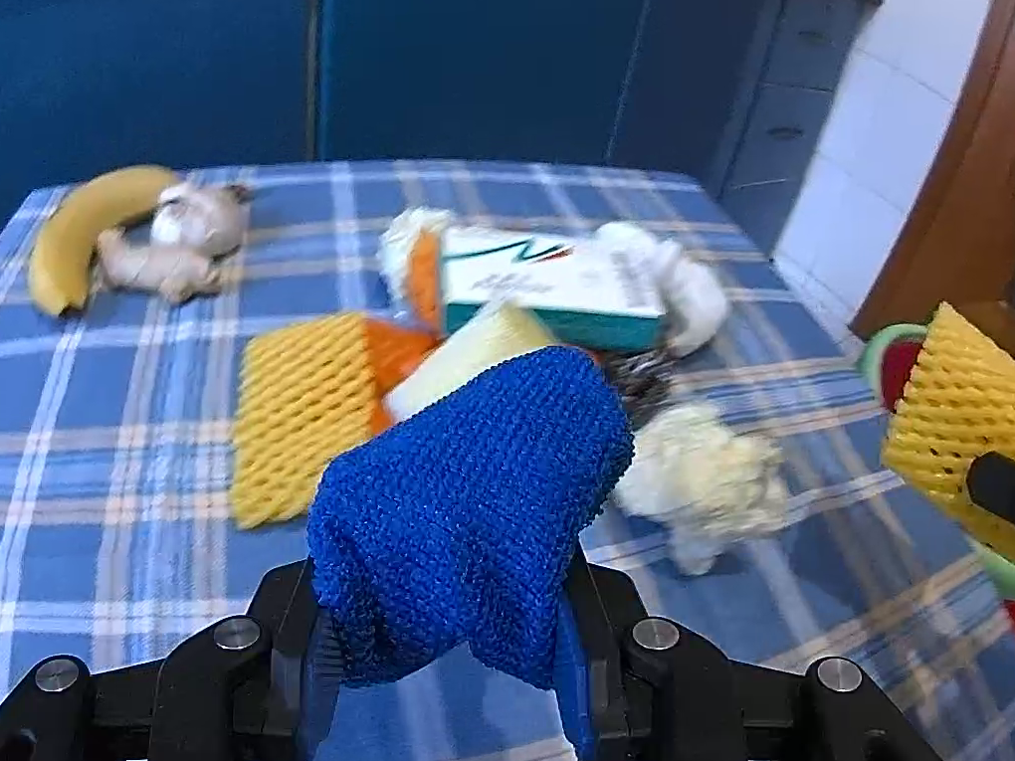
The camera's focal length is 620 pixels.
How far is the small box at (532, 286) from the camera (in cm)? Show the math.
True size ≈ 9.2 cm
Edge pixels: (440, 276), (661, 302)
Size in the image = √((661 - 440)² + (302 - 276)²) = 223 px
Distance = focal length · true size / size in the image = 620 · 9.2 / 223 = 25.6 cm
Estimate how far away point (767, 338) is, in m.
0.34
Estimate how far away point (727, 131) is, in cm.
102.5
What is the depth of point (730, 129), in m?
1.02
